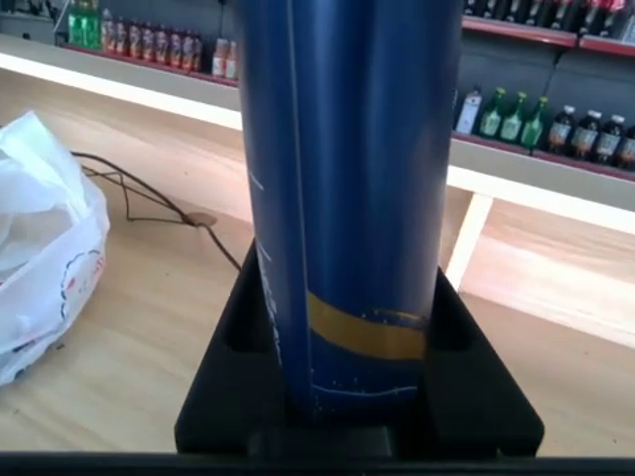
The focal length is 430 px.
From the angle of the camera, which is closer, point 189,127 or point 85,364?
point 85,364

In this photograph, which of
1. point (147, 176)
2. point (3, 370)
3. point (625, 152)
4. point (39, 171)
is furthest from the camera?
point (625, 152)

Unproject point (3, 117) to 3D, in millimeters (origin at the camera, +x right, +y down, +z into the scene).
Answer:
(-467, -180, 621)

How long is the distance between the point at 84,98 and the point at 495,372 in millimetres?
615

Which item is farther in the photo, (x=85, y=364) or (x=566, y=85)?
(x=566, y=85)

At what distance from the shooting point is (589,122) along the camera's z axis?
1.550 metres

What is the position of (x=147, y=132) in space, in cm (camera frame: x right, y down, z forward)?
(-21.5, -13.3, 53.9)

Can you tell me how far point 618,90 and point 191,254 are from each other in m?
1.754

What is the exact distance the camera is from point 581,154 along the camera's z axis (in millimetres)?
1551

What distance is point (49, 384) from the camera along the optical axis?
30.1 cm

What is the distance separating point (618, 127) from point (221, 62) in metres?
1.521

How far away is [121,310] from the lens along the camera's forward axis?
0.378m

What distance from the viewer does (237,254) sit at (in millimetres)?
500

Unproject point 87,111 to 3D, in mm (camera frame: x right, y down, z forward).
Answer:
(-302, -166, 556)

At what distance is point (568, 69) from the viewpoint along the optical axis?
63.57 inches

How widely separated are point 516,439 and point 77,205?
41.7cm

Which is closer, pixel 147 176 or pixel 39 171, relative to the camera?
pixel 39 171

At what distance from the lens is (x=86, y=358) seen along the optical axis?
0.325 meters

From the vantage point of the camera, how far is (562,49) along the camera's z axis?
1.591 meters

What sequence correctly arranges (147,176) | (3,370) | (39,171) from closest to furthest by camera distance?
(3,370)
(39,171)
(147,176)

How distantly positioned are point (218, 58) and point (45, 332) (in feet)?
5.660

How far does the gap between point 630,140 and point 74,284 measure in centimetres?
173.9

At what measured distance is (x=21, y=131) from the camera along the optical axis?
1.251ft
